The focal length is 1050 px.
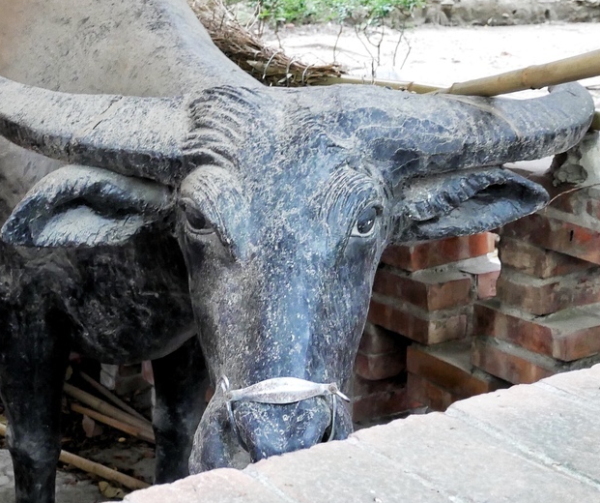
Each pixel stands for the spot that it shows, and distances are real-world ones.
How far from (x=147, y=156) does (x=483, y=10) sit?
10.3 meters

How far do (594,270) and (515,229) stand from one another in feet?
0.76

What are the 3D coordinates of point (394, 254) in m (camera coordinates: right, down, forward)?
(0.27, 0.01, 2.98)

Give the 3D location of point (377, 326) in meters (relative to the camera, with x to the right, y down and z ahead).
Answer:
(0.23, 0.22, 3.14)

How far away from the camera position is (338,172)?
1961 mm

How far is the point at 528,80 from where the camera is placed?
241cm

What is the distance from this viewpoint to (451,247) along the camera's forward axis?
3.02 metres

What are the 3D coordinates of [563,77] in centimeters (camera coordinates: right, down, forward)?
(59, -39, 240)

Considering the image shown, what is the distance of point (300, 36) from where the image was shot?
9787 millimetres

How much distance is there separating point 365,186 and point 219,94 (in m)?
0.35

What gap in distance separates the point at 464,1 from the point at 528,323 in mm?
9463

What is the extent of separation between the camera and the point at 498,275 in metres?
3.07

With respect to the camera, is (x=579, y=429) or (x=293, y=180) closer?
(x=579, y=429)

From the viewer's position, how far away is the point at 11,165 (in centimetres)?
252

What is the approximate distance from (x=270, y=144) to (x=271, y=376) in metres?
0.44

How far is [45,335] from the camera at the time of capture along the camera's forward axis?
2.64 meters

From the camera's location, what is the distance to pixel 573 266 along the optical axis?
275cm

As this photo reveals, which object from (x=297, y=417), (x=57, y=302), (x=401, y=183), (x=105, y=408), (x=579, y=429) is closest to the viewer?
(x=579, y=429)

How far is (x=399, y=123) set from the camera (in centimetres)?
207

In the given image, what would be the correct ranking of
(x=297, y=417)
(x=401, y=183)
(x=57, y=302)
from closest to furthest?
(x=297, y=417), (x=401, y=183), (x=57, y=302)

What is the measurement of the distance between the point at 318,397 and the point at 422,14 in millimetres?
10050

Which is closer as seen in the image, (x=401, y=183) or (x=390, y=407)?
(x=401, y=183)

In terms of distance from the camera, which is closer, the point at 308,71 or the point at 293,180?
the point at 293,180
